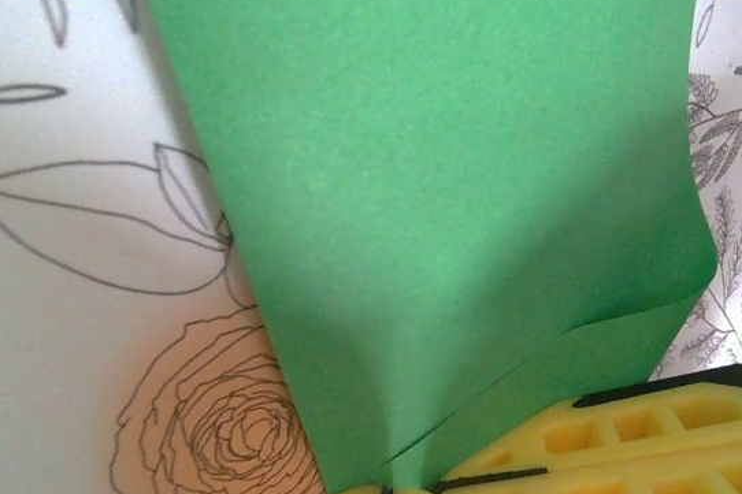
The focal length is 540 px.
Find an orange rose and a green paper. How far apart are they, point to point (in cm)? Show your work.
Orange rose: at (214, 459), depth: about 7.3 cm
Green paper: at (451, 169), depth: about 7.8 cm
Offset in the image plane: about 5.3 cm
Depth offset = 7.8 - 7.3 = 0.5 cm
Distance = sqrt(offset in the image plane^2 + depth offset^2) = sqrt(5.3^2 + 0.5^2) = 5.3 cm
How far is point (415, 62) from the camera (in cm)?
6.9
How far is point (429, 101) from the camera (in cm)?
7.2
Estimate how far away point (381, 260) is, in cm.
7.6
